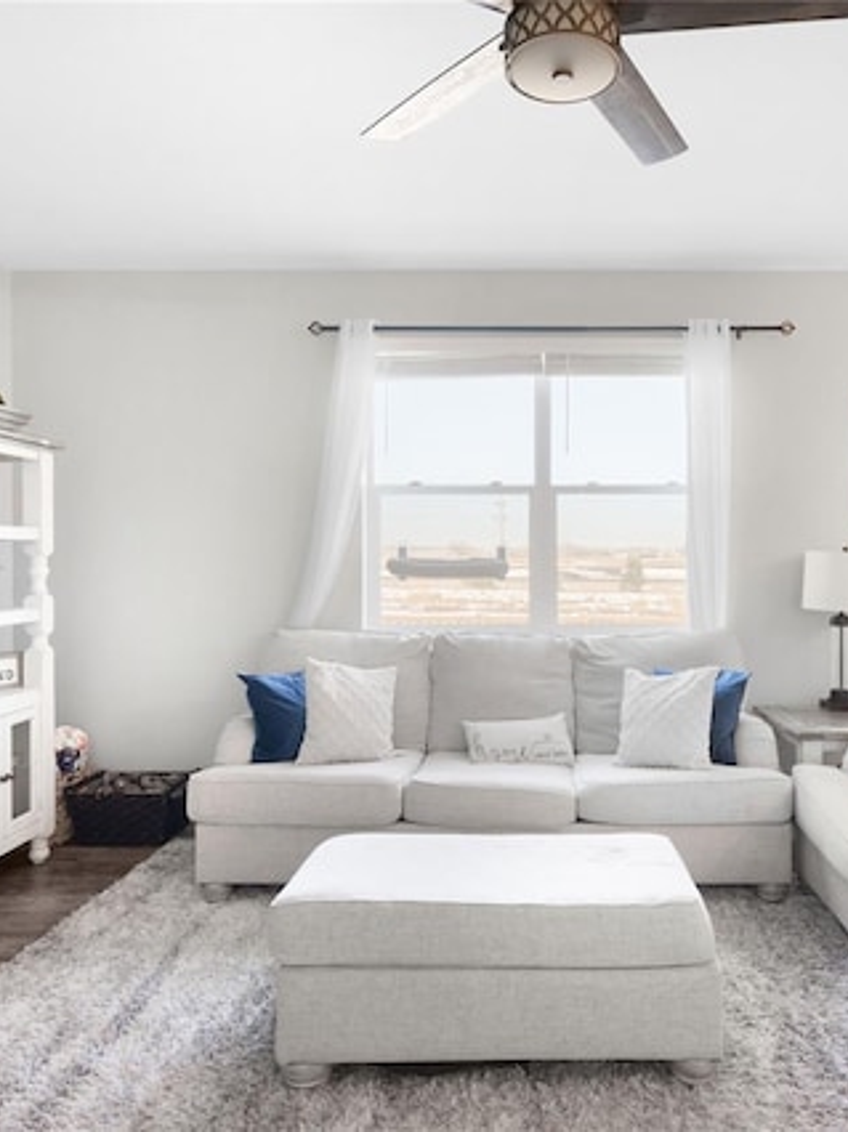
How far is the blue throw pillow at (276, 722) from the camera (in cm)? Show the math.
Opposite edges: (273, 673), (273, 763)
Physical span ≈ 36.0 cm
Span in the image = 763 − 673 = 90 px
Focal length ≈ 850 px
Distance from the camera = focal length × physical span ÷ span in the image = 850 × 36.0 ÷ 90 = 340.0 cm
